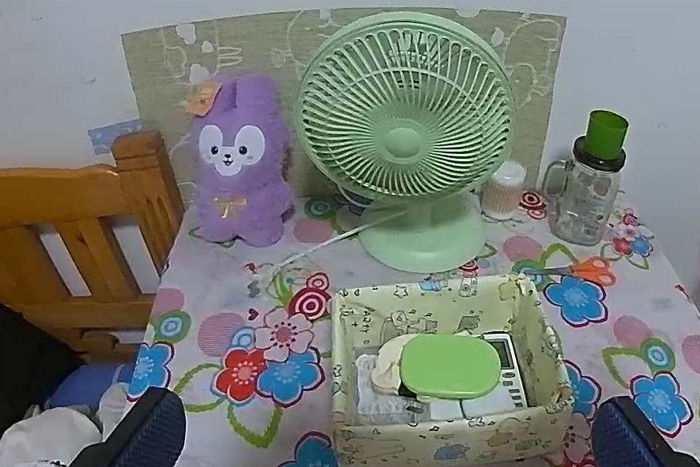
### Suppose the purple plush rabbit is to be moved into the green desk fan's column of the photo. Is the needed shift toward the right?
yes

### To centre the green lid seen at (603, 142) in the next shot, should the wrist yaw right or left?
right

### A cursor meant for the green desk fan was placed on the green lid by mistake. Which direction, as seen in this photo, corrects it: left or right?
left

